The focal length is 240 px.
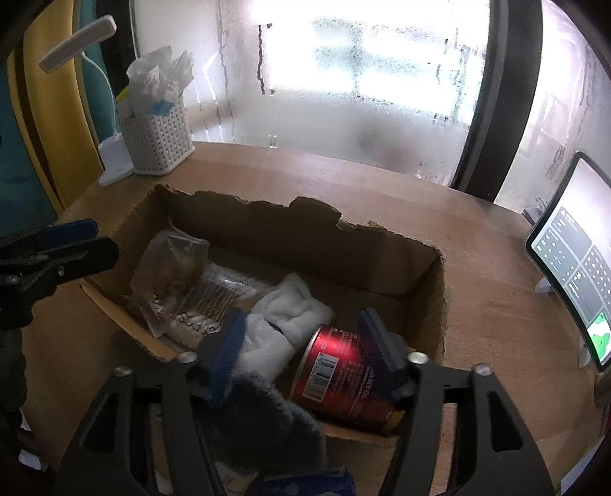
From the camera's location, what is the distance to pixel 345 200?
0.913ft

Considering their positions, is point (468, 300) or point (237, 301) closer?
point (237, 301)

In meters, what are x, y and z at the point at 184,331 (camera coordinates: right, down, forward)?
(-0.082, 0.056, 0.141)

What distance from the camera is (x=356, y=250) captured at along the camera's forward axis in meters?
0.161

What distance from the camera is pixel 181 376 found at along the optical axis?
0.062 meters

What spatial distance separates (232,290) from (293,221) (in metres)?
0.065

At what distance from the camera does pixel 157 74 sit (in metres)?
0.214

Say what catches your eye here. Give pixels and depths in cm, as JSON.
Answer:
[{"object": "cardboard box", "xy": [432, 290], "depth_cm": 13.4}, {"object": "red can", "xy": [344, 366], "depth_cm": 10.5}]

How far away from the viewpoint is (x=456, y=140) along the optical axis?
0.996 feet

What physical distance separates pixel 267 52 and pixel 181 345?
1.398 ft

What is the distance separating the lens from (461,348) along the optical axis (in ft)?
0.509

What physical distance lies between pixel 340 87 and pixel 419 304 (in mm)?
340

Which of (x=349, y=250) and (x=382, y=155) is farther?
(x=382, y=155)

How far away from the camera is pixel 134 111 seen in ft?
0.776

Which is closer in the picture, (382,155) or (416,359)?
(416,359)

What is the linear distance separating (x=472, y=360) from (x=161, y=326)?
0.250m

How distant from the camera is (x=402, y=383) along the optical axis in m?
0.066

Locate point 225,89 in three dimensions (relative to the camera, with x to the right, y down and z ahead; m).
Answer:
(-0.152, -0.313, 0.361)
